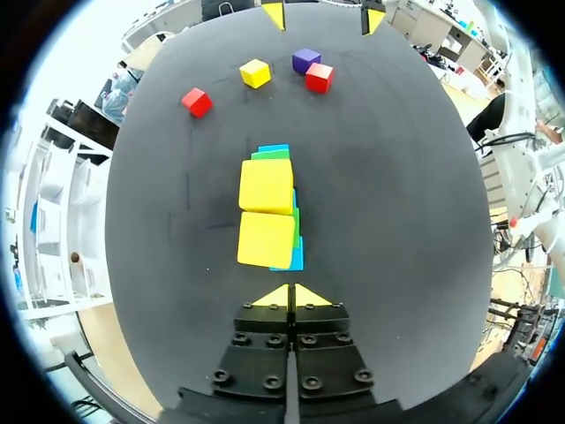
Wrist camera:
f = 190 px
Input: the yellow cube at pixel (266, 234) how wide
[centimetres]
Output: Approximately 3.1 centimetres.
Input: which is deeper the green cube at pixel (274, 154) or the yellow cube at pixel (266, 234)
Output: The green cube.
Input: What is the depth value of the red cube at pixel (319, 74)? [centimetres]
Output: Approximately 18.5 centimetres.
